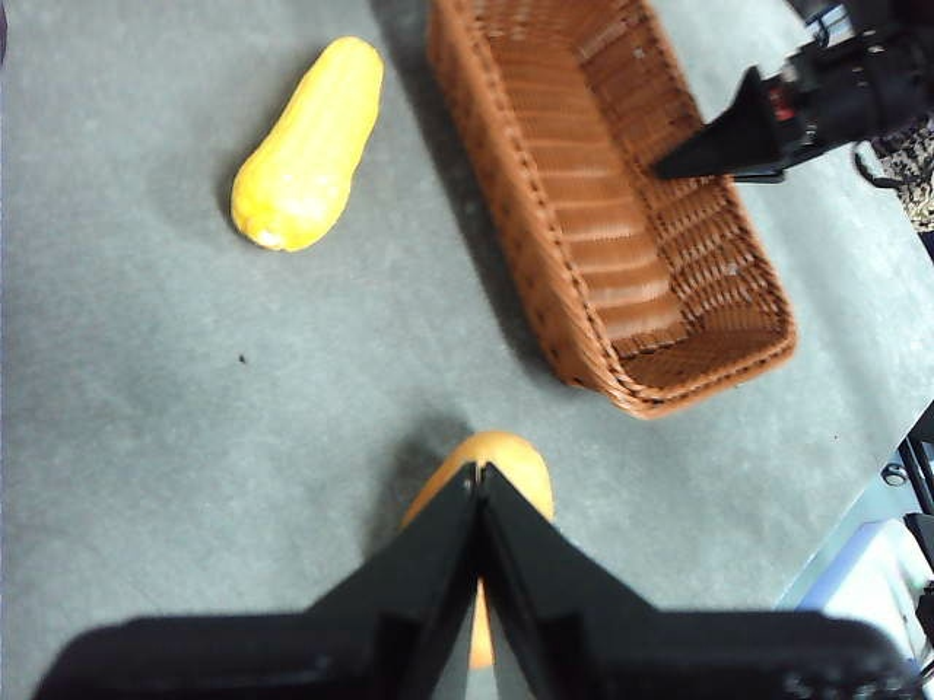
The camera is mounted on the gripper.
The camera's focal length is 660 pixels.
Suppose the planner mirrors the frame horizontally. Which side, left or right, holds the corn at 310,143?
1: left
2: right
2: right
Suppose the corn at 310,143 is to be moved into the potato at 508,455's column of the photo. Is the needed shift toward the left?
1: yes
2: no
2: no
